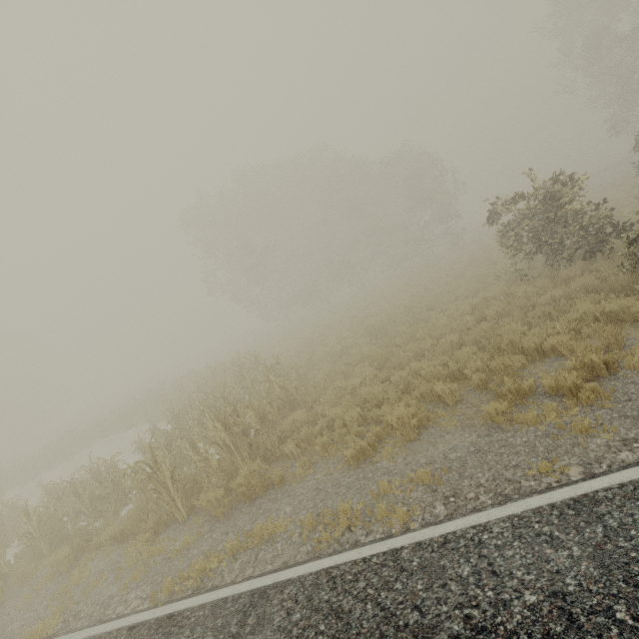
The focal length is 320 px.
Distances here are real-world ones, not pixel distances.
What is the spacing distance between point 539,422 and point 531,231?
8475 millimetres

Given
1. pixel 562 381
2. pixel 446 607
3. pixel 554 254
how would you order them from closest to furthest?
pixel 446 607
pixel 562 381
pixel 554 254

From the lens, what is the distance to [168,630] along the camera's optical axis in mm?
4328

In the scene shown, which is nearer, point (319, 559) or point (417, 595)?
point (417, 595)

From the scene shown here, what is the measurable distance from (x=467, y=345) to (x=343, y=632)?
23.9 feet

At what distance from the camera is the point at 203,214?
3241cm

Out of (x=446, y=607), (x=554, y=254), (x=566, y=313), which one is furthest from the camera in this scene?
(x=554, y=254)

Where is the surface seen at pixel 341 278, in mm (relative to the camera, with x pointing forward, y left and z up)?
(33625, -2364, 4361)

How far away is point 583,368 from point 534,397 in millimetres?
966

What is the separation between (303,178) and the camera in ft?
109

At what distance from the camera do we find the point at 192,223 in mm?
33219

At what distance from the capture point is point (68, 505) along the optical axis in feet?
33.7

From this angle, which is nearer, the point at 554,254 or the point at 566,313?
the point at 566,313

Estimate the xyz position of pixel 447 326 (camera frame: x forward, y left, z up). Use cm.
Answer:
(1105, -444, -26)

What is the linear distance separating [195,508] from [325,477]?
347cm

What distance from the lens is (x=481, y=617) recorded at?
286cm

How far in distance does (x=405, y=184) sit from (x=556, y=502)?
32.1 metres

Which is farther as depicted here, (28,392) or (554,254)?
(28,392)

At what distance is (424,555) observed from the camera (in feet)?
12.1

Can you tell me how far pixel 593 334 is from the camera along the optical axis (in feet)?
23.2

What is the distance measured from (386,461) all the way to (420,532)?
190 centimetres

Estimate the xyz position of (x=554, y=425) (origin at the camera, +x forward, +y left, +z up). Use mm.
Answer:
(4844, -3565, -1612)
